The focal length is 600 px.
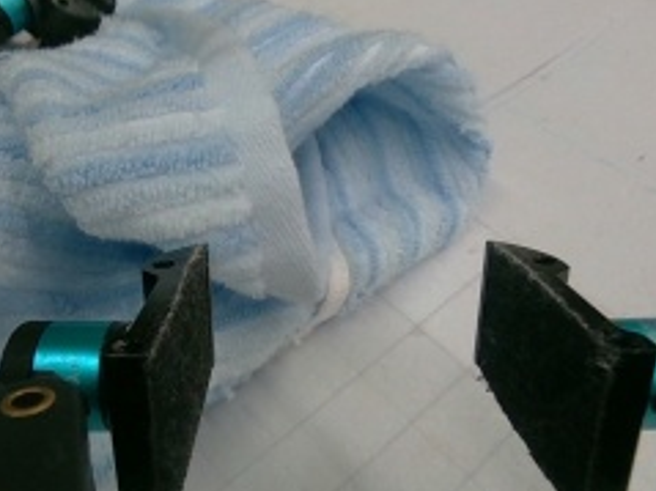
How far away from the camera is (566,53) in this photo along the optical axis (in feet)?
0.914

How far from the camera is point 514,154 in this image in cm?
23.3

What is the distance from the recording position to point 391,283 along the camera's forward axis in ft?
0.619

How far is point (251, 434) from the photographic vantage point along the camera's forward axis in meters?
0.155

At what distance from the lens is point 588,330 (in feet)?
0.248

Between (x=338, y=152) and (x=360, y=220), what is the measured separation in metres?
0.026

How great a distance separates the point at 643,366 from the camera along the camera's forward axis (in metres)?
0.072

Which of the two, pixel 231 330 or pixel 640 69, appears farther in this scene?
pixel 640 69

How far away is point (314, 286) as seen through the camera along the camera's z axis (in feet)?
0.524

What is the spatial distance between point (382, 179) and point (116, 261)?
0.089 m

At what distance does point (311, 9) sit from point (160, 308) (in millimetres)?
252

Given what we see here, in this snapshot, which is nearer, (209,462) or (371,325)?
(209,462)

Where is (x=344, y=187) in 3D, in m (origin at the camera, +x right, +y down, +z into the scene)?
(0.005, -0.019, 0.196)

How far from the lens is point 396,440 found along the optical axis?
15.7 cm

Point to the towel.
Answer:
[182,119]

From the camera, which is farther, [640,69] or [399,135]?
[640,69]

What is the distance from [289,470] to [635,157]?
0.576 feet

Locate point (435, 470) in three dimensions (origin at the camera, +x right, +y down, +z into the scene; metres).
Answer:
(0.027, 0.058, 0.153)
